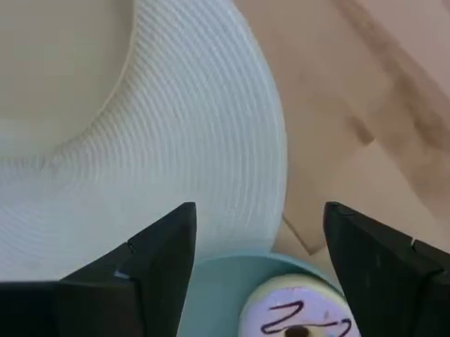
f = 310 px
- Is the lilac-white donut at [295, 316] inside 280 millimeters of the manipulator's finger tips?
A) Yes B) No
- A
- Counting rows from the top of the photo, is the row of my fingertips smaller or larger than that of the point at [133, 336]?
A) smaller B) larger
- A
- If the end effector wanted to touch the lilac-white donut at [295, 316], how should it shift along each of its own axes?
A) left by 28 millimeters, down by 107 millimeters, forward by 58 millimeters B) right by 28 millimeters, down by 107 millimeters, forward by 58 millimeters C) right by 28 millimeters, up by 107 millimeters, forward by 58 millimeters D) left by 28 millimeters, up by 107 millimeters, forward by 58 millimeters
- B
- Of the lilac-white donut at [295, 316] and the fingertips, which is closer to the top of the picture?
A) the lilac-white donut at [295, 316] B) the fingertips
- B
